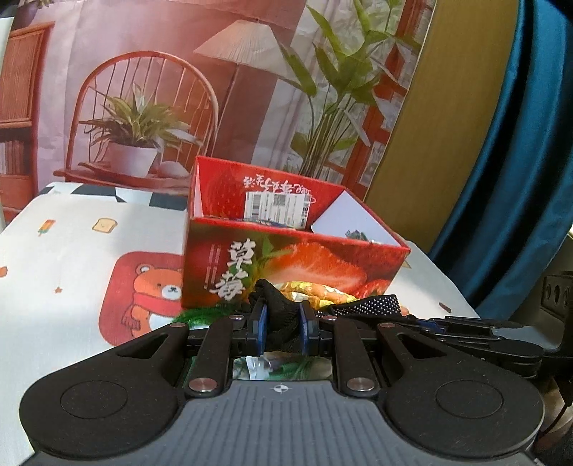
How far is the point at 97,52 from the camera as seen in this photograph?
0.46 m

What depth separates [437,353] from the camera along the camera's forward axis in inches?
2.64

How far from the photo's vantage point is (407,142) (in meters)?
0.78

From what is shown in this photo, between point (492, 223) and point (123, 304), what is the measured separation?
0.84 metres

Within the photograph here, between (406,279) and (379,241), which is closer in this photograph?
(379,241)

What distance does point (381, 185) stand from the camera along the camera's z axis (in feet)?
2.85

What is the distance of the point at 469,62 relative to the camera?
56.4 centimetres

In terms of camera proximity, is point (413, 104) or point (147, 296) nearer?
point (147, 296)

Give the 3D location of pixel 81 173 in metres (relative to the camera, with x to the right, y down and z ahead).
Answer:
(-0.575, -0.187, 0.590)

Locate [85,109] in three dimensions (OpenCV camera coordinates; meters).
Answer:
(-0.520, -0.343, 0.500)

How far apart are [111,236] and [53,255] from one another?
0.366 feet

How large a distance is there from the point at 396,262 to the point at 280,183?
0.885ft

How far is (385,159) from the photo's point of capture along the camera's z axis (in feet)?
2.73

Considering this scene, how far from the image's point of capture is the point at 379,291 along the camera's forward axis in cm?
39.3

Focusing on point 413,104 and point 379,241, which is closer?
point 379,241

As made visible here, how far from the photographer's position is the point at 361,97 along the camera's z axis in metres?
0.70

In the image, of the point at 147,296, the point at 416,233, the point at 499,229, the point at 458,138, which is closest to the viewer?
the point at 147,296

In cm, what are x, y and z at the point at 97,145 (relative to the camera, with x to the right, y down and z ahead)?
(-50.0, -25.3, 56.8)

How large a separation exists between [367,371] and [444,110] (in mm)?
931

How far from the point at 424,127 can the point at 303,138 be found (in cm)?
42.4

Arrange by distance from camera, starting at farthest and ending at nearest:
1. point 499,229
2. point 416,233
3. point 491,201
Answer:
1. point 416,233
2. point 491,201
3. point 499,229

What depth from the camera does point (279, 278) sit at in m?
0.32

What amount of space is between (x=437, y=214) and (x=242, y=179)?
70.3 centimetres
